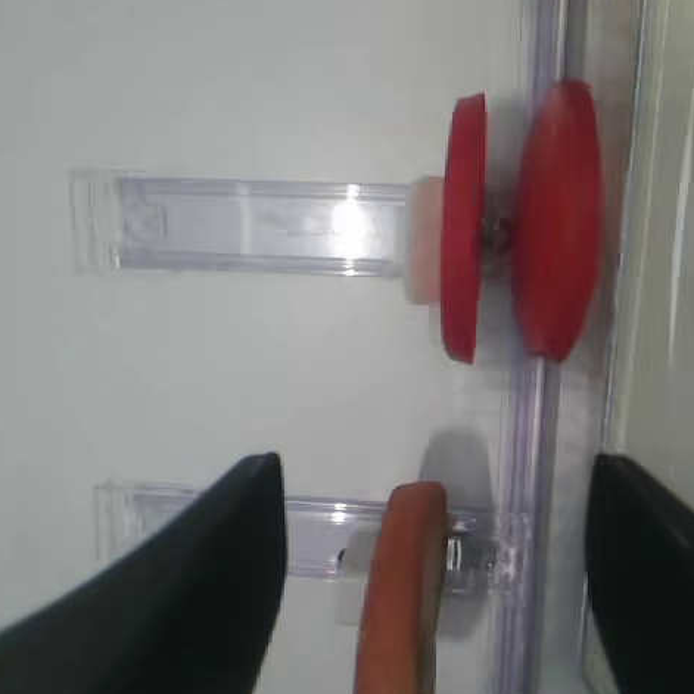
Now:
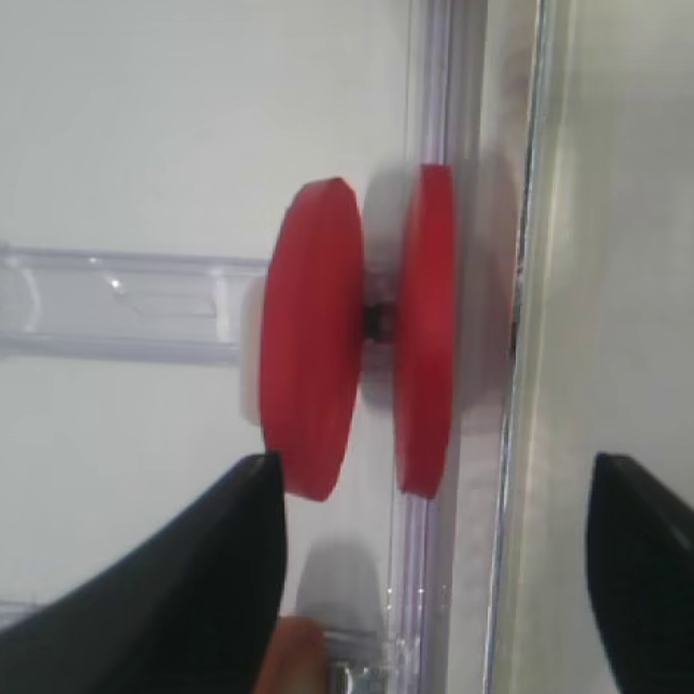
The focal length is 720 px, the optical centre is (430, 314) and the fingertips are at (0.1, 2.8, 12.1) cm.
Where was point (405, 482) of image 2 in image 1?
[543, 345]
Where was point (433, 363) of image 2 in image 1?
[578, 245]
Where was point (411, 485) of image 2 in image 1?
[548, 348]
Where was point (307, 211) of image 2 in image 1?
[472, 117]
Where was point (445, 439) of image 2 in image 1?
[585, 301]
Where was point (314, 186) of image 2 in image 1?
[472, 99]
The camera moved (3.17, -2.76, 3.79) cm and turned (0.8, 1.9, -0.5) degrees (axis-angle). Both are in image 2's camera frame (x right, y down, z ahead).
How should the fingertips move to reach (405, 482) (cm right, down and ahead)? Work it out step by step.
In image 1: (543, 345)
Lens distortion: small
With the camera's turn undone = (543, 345) rotated by (-0.8, -1.9, 0.5) degrees = (518, 356)
Shift in y = 356 - 482 = -126 px
Pixels from centre = 356 - 314 = 42 px
Depth = (focal length · move down - pixels from centre · move ahead) / shift = (720 · (-2.76) - 42 · 3.79) / (-126) = (-1987.2 - 159.18) / (-126) = -2146.38 / (-126) = 17.0 cm
Right of the camera = (x - centre x) · depth / focal length = (405 - 430) · 17.0 / 720 = -0.6 cm
Down from the camera = (y - centre y) · depth / focal length = (482 - 314) · 17.0 / 720 = 4.0 cm
From the fingertips = (right, down, depth) - fingertips = (-0.6, 4.0, 17.0) - (0.1, 2.8, 12.1) = (-0.7, 1.2, 4.9) cm
If I closed now, would that point be between the fingertips? no
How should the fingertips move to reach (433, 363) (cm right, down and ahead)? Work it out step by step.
In image 1: (578, 245)
Lens distortion: small
With the camera's turn undone = (578, 245) rotated by (-0.8, -1.9, 0.5) degrees = (554, 257)
Shift in x = 554 - 433 = 121 px
Pixels from centre = 554 - 430 = 124 px
Depth = (focal length · move right - pixels from centre · move ahead) / shift = (720 · 3.17 - 124 · 3.79) / 121 = (2282.4 - 469.96) / 121 = 1812.44 / 121 = 15.0 cm
Right of the camera = (x - centre x) · depth / focal length = (433 - 430) · 15.0 / 720 = 0.1 cm
Down from the camera = (y - centre y) · depth / focal length = (363 - 314) · 15.0 / 720 = 1.0 cm
From the fingertips = (right, down, depth) - fingertips = (0.1, 1.0, 15.0) - (0.1, 2.8, 12.1) = (0.0, -1.8, 2.9) cm
If I closed now, would that point be between the fingertips? no
